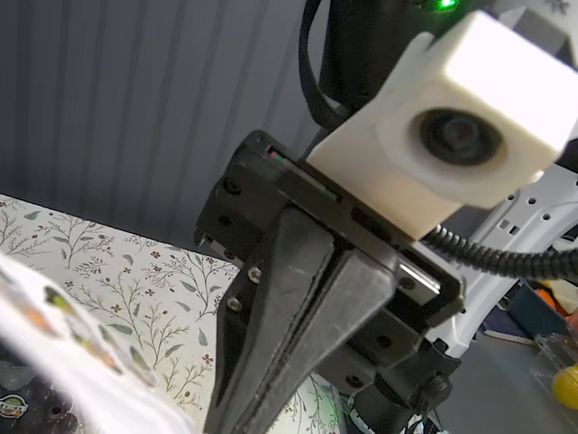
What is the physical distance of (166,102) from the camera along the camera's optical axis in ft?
2.20

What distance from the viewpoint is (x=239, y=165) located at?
0.503ft

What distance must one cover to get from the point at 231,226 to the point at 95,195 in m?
0.65

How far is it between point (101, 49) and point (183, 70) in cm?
13.3

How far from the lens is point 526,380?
0.79 meters

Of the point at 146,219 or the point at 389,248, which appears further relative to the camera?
the point at 146,219

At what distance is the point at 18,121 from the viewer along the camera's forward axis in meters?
0.66

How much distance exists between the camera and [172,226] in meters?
0.77

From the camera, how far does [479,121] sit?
4.10 inches

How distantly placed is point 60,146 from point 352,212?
678mm

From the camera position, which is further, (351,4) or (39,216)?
(39,216)

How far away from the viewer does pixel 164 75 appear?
654 millimetres

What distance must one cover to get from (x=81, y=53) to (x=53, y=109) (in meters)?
0.11

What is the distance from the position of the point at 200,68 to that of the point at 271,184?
55.9cm

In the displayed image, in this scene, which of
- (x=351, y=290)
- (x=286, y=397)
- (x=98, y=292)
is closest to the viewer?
(x=286, y=397)

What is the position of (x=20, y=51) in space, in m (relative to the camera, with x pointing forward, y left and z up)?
(0.612, 0.430, 0.251)

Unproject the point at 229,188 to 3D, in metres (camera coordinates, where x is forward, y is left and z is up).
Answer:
(0.159, 0.024, 0.010)

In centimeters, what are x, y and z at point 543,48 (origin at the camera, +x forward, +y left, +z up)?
(10.3, -5.1, 3.3)

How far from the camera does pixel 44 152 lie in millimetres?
685

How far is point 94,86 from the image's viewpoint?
0.65 m

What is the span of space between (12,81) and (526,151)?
2.485ft

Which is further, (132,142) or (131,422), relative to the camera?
(132,142)

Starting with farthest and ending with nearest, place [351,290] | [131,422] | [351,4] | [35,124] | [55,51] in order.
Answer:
[35,124], [55,51], [351,4], [351,290], [131,422]
